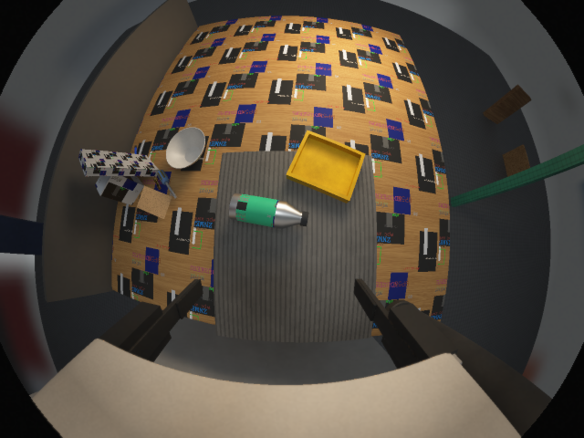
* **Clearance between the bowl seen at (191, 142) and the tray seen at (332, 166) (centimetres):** 20.4 cm
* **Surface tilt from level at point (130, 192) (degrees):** 90 deg
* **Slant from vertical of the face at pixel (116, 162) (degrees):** 20 deg
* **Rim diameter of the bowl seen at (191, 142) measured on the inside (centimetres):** 11.2 cm
